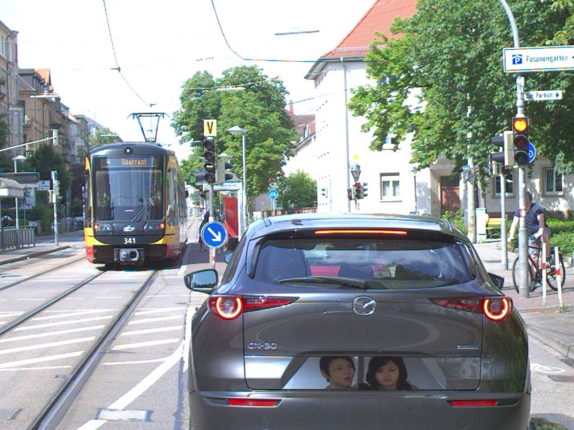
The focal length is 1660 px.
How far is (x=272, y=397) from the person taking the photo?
26.7 feet

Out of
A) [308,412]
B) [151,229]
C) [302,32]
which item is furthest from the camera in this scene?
[302,32]

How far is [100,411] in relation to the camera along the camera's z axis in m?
12.7

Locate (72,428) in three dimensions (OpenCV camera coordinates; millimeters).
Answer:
(-1501, 1492, 11639)

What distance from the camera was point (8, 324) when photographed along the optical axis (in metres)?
23.1

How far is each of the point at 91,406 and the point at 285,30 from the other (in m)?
50.3

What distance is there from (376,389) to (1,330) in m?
14.4

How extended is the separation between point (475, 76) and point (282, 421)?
40.2m

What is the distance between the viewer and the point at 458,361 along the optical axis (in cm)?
814

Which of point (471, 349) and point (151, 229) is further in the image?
point (151, 229)

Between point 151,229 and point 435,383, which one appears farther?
point 151,229

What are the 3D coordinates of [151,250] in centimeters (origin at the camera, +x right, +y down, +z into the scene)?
(-360, 92, 4398)

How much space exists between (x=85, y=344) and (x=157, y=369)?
329 centimetres

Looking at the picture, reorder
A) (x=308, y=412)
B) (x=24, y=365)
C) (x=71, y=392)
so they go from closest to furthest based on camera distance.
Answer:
(x=308, y=412) → (x=71, y=392) → (x=24, y=365)

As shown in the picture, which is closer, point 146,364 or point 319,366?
point 319,366

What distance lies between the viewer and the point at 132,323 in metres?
23.0

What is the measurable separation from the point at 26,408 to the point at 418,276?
16.7ft

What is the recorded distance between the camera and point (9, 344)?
19518 mm

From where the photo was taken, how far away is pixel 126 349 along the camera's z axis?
60.2 ft

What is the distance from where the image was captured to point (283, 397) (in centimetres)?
813

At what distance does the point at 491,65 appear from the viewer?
48600 millimetres

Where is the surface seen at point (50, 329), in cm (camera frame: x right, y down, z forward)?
(-313, 151, 2202)

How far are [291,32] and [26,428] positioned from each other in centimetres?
5159
